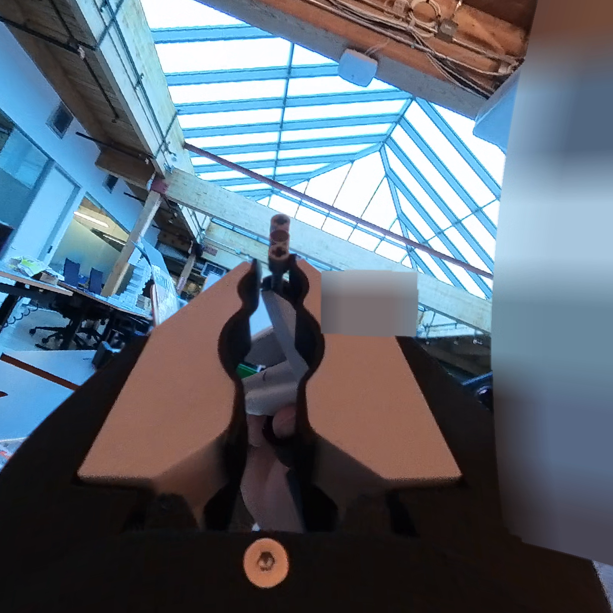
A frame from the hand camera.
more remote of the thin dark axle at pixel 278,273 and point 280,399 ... Point 280,399
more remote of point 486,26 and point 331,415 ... Point 486,26
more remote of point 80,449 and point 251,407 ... Point 251,407
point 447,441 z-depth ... 7.3 centimetres
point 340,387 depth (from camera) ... 8.2 centimetres
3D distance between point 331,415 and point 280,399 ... 11.7 centimetres
